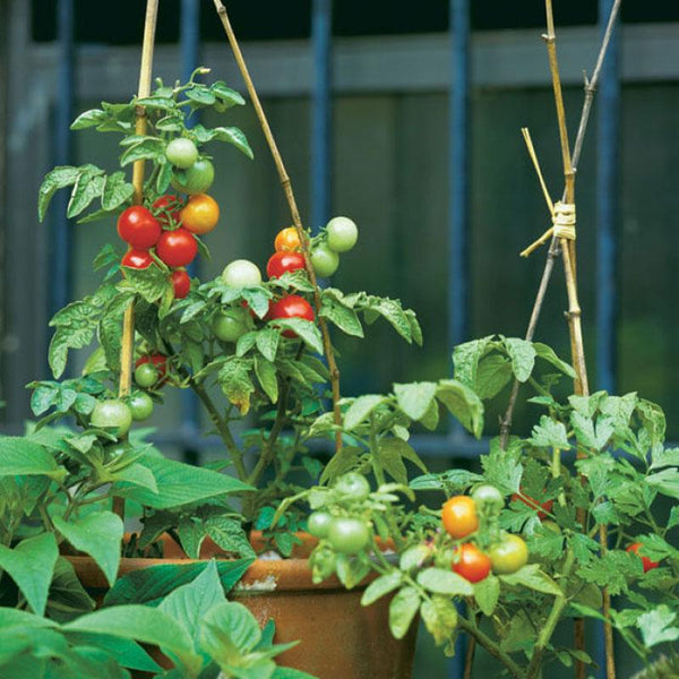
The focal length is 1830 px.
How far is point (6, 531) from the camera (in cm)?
117.8
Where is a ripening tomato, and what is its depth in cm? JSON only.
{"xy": [291, 310], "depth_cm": 121.1}
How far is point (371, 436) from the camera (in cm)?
115.5
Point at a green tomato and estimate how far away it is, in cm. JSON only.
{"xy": [194, 178], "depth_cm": 120.6}
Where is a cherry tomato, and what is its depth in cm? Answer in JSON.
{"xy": [138, 228], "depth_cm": 120.9}
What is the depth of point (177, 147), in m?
1.19
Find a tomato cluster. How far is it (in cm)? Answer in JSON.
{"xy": [172, 218], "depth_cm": 123.4}
